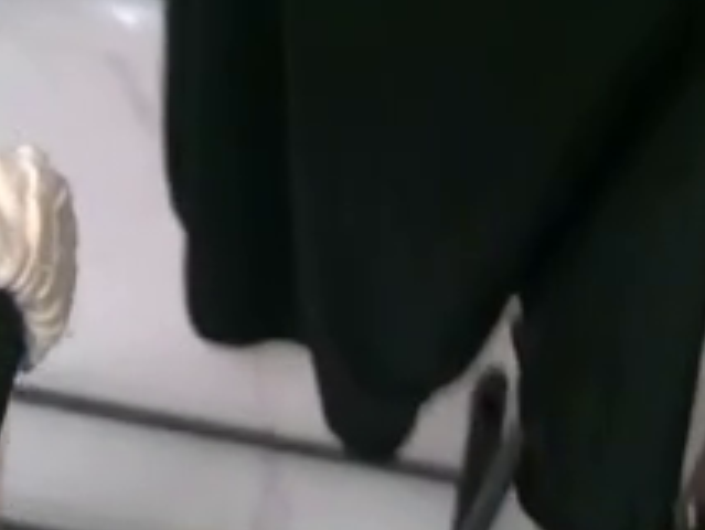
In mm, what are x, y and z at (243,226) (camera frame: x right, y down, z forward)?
(-70, -25, 694)

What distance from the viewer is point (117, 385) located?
1.178m

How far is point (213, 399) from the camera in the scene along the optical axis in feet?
3.858

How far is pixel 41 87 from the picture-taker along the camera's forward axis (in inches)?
54.41

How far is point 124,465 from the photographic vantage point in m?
1.131

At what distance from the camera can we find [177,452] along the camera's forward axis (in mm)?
1141

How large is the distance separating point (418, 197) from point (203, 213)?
11.04 inches

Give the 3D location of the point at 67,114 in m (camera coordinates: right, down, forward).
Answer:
(-0.362, -0.192, 1.364)

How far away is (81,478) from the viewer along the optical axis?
1122 mm

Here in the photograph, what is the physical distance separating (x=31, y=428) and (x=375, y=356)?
692 millimetres

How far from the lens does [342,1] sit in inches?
16.64

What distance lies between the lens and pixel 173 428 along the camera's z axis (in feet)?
3.781

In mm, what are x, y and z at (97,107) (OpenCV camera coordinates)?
(-326, -202, 1373)

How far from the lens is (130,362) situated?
1.194 meters
